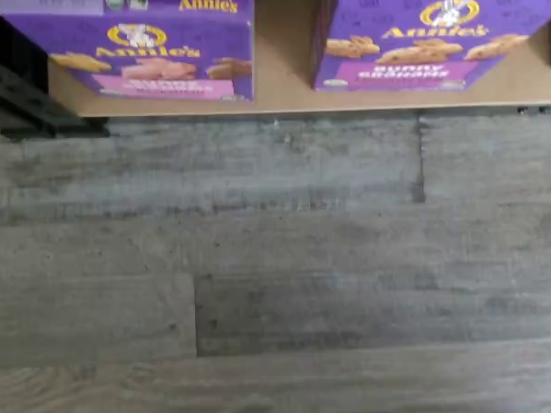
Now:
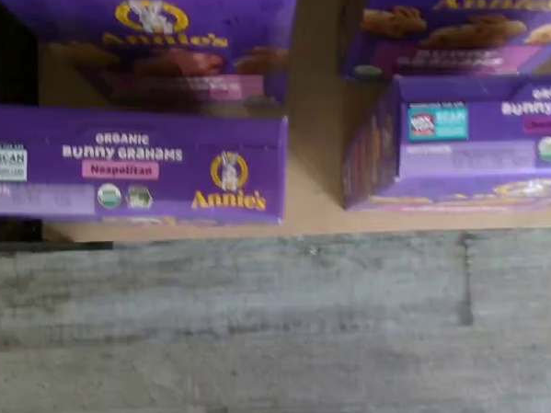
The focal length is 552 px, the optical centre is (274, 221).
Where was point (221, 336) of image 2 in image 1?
[206, 213]
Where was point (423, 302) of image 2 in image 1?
[383, 183]
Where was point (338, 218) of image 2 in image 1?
[307, 98]
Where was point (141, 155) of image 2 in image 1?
out of view
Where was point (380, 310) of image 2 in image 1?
[345, 190]
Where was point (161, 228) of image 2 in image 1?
[152, 103]
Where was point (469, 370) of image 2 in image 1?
[422, 241]
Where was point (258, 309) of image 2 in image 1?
[239, 190]
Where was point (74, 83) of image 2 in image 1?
out of view
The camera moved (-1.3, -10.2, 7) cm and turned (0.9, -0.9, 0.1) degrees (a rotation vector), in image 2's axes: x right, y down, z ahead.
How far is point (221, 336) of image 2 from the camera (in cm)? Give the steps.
In image 1: (206, 213)
Lens distortion: small
Corrected for the turn = (206, 213) rotated by (-0.9, 0.9, -0.1) degrees = (215, 222)
Shift in y = 222 - 336 = -114 px
Pixels from centre = 222 - 221 = 1 px
Depth = (focal length * move down - pixels from centre * move ahead) / shift = (552 * (-10.2) - 1 * 7) / (-114) = (-5630.4 - 7) / (-114) = -5637.4 / (-114) = 49.5 cm
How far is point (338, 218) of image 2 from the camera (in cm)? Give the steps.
In image 1: (307, 98)
Lens distortion: small
Corrected for the turn = (307, 98) rotated by (-0.9, 0.9, -0.1) degrees = (315, 107)
Shift in y = 107 - 218 = -111 px
Pixels from centre = 107 - 221 = -114 px
Depth = (focal length * move down - pixels from centre * move ahead) / shift = (552 * (-10.2) - (-114) * 7) / (-111) = (-5630.4 - (-798)) / (-111) = -4832.4 / (-111) = 43.5 cm
